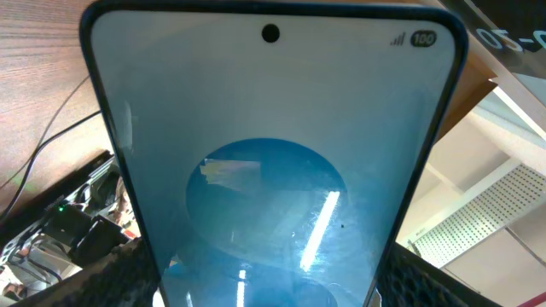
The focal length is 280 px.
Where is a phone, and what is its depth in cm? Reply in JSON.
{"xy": [274, 101], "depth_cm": 6.1}
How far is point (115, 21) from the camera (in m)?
0.055
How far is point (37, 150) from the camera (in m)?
0.380
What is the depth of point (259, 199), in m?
0.076
